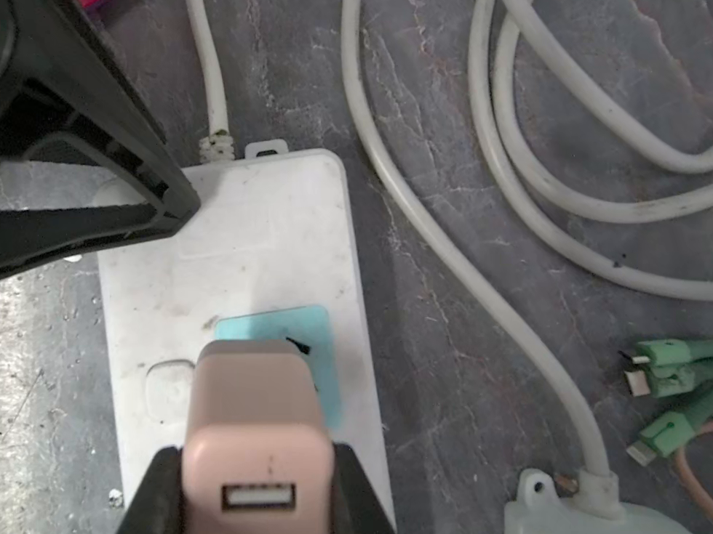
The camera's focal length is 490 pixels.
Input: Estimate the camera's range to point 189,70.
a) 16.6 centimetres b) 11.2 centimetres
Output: a)
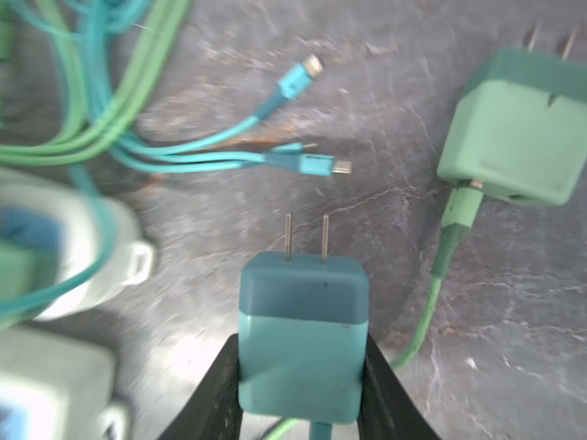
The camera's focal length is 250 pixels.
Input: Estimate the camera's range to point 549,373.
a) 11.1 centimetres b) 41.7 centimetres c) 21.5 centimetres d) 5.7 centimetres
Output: a)
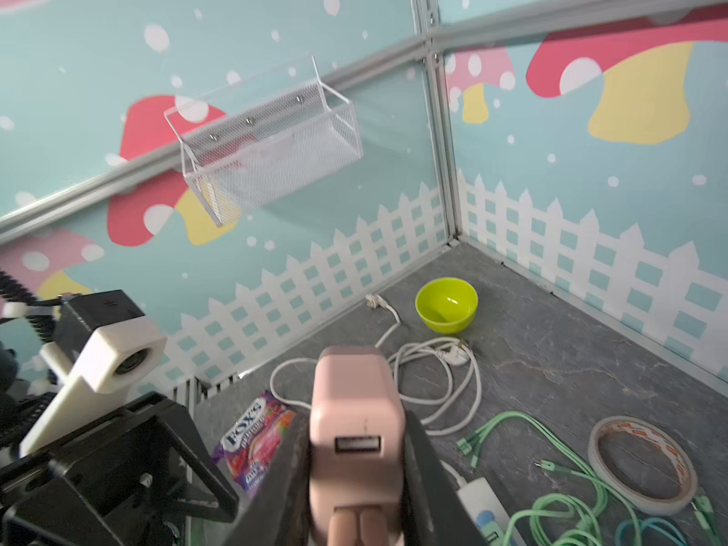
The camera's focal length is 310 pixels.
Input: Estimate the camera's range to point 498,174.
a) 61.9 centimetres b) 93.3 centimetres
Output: a)
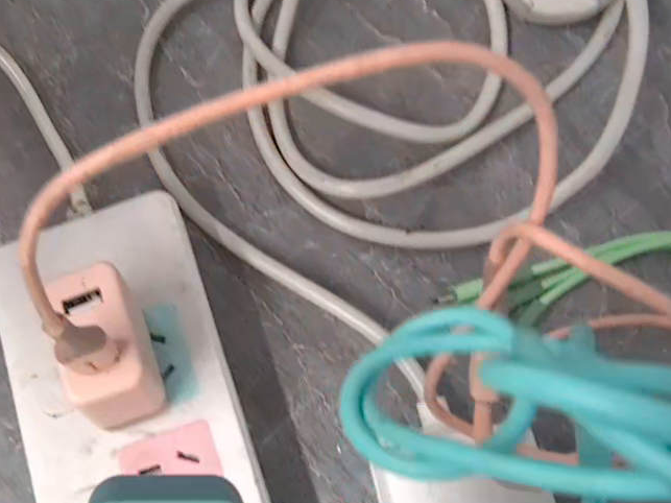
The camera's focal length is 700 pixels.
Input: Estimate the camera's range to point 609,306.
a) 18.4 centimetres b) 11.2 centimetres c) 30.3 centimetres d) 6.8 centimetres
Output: c)
